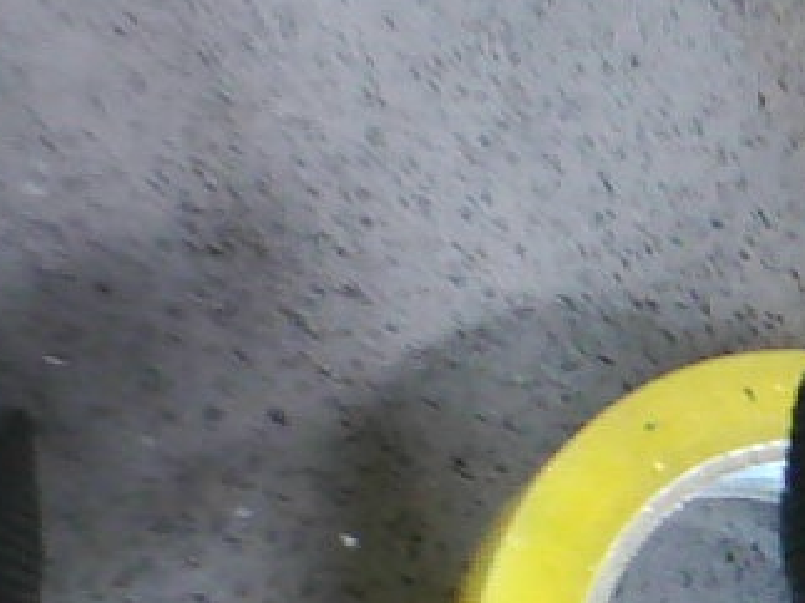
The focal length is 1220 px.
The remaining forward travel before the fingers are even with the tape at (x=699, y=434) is 6.6 cm.
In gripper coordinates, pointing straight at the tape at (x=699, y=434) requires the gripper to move down.
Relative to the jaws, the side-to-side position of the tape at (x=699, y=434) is 4.1 cm right.
